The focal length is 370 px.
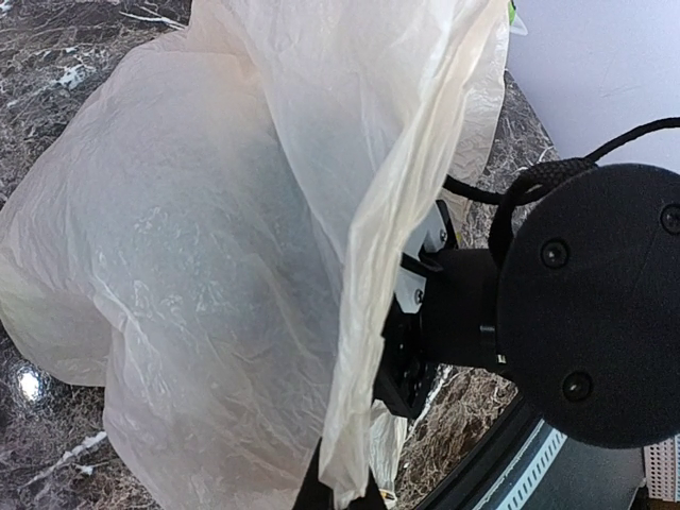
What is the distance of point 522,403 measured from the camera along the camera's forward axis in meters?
0.347

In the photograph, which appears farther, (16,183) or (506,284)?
(16,183)

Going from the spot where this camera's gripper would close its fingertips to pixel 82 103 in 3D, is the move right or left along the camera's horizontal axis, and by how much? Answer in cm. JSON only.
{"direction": "left", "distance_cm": 20.0}

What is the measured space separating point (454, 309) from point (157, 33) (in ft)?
1.123

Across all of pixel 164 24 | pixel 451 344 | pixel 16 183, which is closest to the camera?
pixel 451 344

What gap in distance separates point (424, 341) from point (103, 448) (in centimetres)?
20.3

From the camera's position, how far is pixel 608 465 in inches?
16.31

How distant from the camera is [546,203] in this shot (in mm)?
66

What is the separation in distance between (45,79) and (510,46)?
31.58 inches

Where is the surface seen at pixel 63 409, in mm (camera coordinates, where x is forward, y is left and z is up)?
(171, 168, -96)

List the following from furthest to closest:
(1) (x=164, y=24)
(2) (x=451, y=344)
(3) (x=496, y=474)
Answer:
1. (3) (x=496, y=474)
2. (1) (x=164, y=24)
3. (2) (x=451, y=344)

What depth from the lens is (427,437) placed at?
28.2cm

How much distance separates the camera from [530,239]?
0.219 ft

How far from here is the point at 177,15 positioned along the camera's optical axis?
288 mm

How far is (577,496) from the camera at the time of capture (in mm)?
358

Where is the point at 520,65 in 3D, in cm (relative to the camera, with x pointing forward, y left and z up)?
(62.5, -40.0, 40.3)

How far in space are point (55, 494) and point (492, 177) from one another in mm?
540

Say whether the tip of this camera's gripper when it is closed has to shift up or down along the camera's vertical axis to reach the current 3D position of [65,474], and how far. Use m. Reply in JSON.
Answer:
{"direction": "down", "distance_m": 0.083}

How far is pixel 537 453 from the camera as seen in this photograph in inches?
13.32

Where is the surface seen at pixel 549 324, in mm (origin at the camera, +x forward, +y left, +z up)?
(61, -43, -13)

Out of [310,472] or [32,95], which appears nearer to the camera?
[310,472]

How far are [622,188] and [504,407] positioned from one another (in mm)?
351

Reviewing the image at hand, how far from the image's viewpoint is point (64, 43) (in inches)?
8.93

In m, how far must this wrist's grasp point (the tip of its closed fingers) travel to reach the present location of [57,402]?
0.194

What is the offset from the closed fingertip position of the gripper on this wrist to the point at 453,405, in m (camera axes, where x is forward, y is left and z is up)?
(0.212, -0.110, -0.083)
